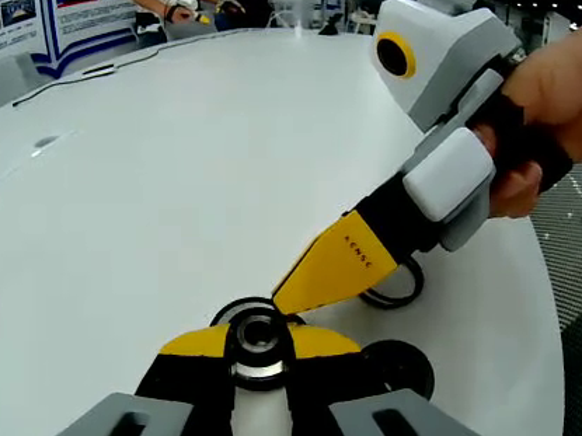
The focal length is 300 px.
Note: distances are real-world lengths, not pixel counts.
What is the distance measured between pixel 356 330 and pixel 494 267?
0.12 m

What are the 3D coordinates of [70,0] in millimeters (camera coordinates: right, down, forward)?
(-1536, -1530, 1239)

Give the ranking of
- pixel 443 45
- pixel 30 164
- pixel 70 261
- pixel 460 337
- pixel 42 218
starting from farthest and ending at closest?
pixel 30 164
pixel 42 218
pixel 70 261
pixel 460 337
pixel 443 45

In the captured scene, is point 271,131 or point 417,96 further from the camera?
point 271,131

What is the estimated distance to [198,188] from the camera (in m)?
0.24

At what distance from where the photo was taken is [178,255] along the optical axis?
0.602 feet

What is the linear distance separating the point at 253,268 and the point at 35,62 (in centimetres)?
224.6

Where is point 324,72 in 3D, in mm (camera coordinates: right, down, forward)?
(75, -293, 550)

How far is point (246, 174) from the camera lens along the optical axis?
0.26 m

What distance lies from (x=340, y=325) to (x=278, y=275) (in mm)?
48

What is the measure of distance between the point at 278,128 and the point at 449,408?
12.38 inches

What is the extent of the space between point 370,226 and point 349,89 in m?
0.43

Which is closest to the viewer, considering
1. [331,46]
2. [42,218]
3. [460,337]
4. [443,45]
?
[443,45]

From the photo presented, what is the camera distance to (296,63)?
61.0 centimetres

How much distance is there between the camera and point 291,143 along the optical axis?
303 millimetres

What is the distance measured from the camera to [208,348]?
0.09 m

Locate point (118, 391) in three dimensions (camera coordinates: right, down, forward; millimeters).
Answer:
(-81, 89, 111)

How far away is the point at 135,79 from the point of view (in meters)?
0.55

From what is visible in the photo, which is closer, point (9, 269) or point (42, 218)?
point (9, 269)

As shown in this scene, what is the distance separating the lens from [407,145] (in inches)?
12.28

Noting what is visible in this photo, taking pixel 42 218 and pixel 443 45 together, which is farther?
pixel 42 218

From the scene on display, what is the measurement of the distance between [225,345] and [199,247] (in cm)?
10.7

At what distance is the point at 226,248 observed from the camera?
191 mm
